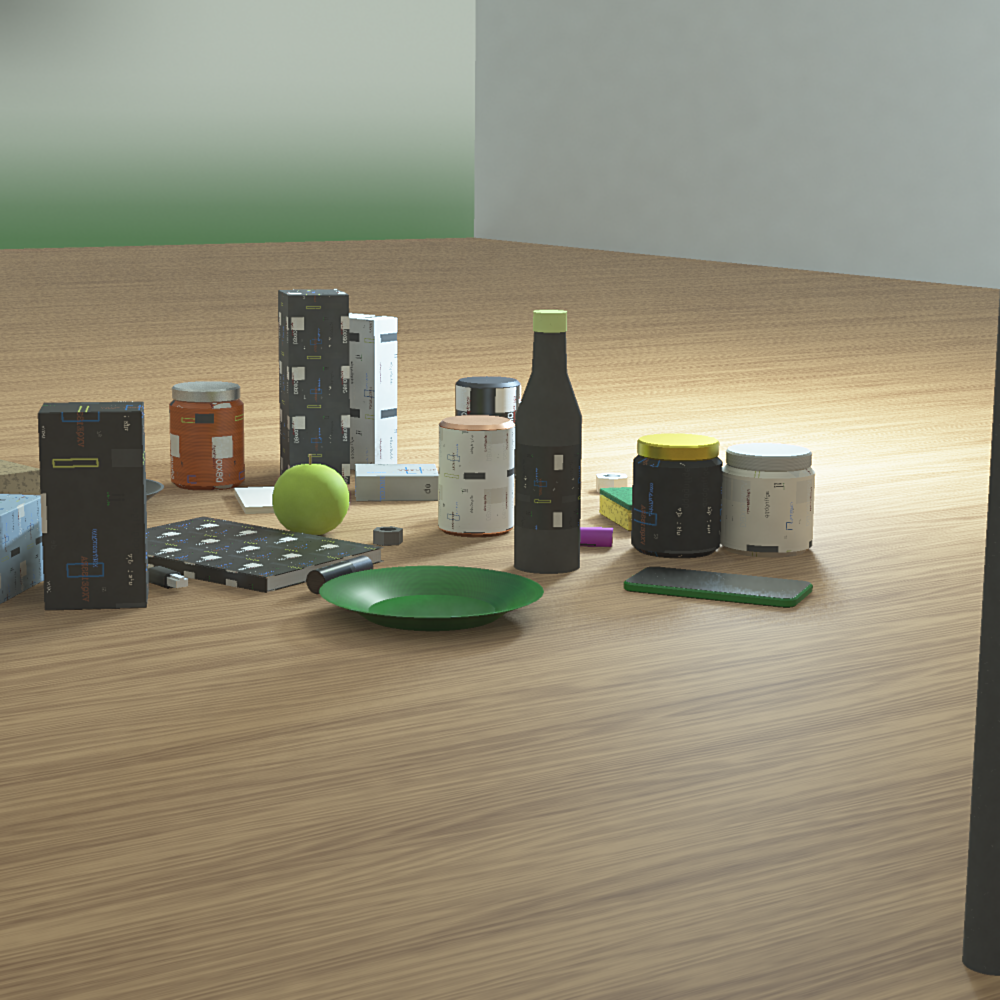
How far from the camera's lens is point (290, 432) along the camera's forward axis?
2.143 m

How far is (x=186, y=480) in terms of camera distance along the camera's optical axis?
6.964ft

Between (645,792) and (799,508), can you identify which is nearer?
(645,792)

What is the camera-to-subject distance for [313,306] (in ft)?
6.968

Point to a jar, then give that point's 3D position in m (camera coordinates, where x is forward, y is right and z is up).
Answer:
(676, 496), at (1.794, 0.162, 0.003)

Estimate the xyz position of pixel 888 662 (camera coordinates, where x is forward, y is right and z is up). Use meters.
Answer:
(1.462, 0.290, -0.121)

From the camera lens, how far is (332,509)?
187.0 centimetres

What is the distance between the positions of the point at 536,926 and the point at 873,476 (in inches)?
53.78

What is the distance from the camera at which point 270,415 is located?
8.813 feet

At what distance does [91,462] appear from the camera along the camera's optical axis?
157.7 centimetres

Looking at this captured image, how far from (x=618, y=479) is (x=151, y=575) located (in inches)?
24.57

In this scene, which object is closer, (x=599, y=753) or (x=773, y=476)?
(x=599, y=753)

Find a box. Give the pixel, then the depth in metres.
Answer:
(314, 379), 2.139 metres

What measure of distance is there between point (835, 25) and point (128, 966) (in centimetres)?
487.6

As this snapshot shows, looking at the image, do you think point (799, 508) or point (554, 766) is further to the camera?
point (799, 508)

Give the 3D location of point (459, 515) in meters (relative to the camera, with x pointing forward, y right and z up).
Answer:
(1.891, -0.039, -0.015)

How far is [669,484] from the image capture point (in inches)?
70.58

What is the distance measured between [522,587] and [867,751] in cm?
43.6

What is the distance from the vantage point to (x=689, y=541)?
1.802 metres
